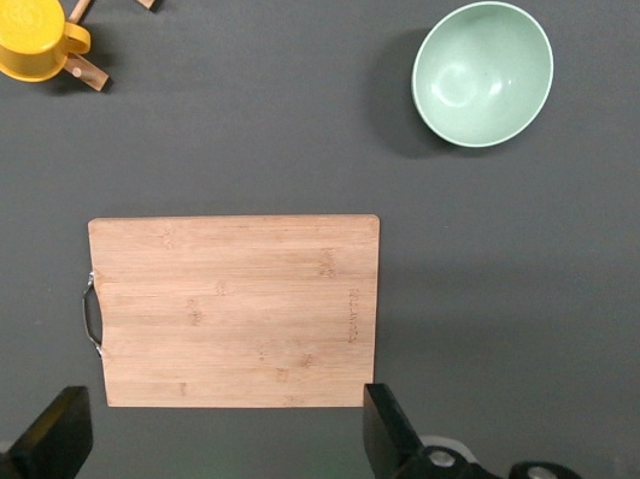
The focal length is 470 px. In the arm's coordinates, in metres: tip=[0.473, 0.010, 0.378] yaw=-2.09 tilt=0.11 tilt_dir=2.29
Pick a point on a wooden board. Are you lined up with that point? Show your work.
Wooden board: at (232, 312)
Going straight down, the gripper lands at: (261, 229)
Gap right in the image ≈ -0.036 m
Gap up in the image ≈ -0.101 m
Image right, in the arm's axes = (cos(yaw), sin(yaw)) = (cos(-2.09), sin(-2.09)) = (-0.496, -0.868)
Image up, in the arm's axes = (-sin(yaw), cos(yaw)) = (0.868, -0.496)
Move = gap right × image right + gap up × image up = -0.036 × (-0.496, -0.868) + (-0.101) × (0.868, -0.496) = (-0.070, 0.081) m
Goal = tip + move = (0.473, 0.010) + (-0.070, 0.081) = (0.403, 0.091) m
Length of the move = √((-0.070)² + 0.081²) = 0.107 m
Lined up (within 0.02 m)? 0.107 ≥ 0.02, so no
